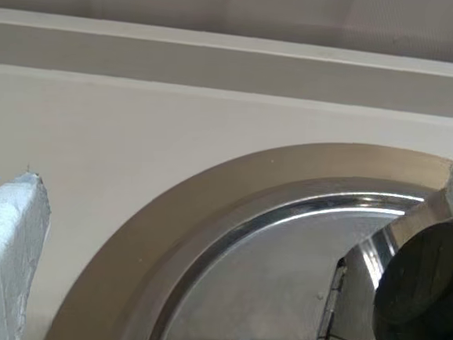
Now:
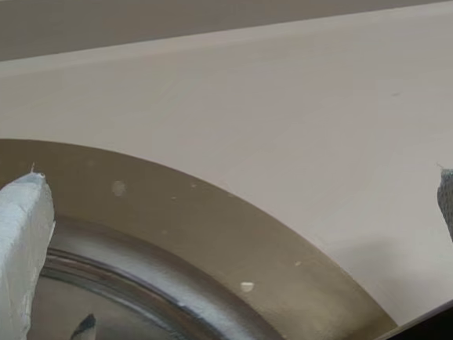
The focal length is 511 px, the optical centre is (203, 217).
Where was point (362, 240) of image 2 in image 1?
out of view
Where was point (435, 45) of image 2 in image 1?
out of view
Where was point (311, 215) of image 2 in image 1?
out of view
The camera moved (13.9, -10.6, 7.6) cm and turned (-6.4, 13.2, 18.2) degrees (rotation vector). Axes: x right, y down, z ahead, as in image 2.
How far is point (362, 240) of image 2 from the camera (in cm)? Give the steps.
In image 1: out of view, so can't triangulate
Depth ≈ 18.2 cm
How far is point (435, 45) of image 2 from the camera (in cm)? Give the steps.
In image 1: out of view, so can't triangulate
Depth ≈ 23.2 cm
